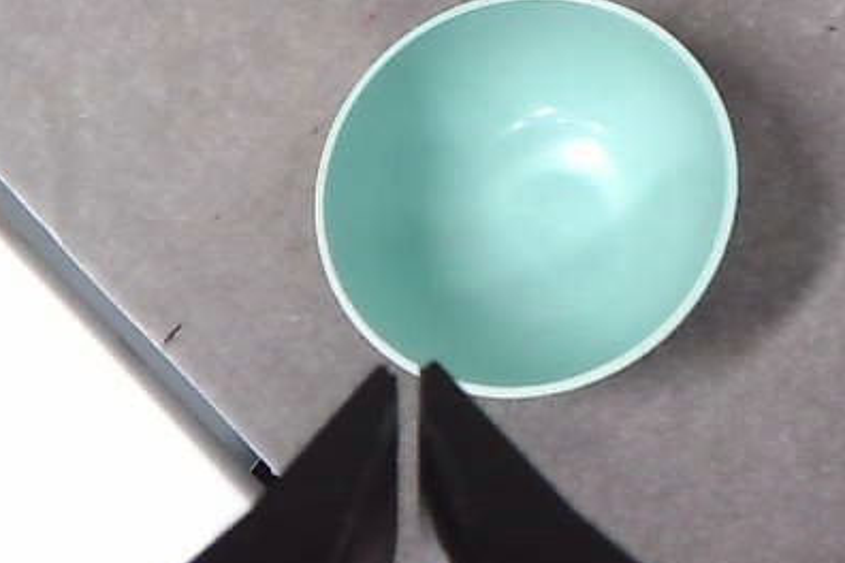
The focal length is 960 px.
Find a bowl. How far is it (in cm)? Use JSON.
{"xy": [530, 192], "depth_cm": 32.4}
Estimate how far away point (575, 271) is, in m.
0.306
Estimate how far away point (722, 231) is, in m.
0.241
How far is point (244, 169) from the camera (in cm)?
36.8
